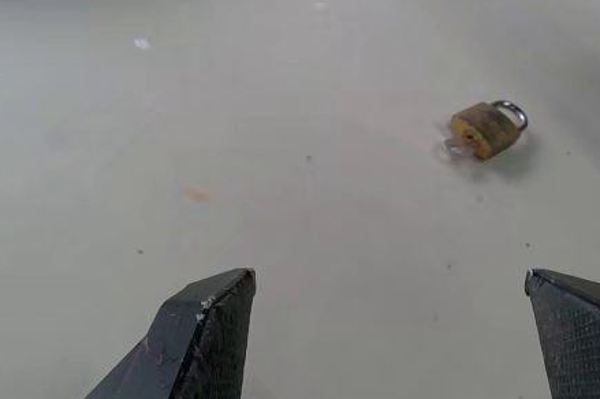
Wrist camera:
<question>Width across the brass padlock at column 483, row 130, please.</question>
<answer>~22 mm</answer>
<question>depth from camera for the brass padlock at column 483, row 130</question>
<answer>~225 mm</answer>
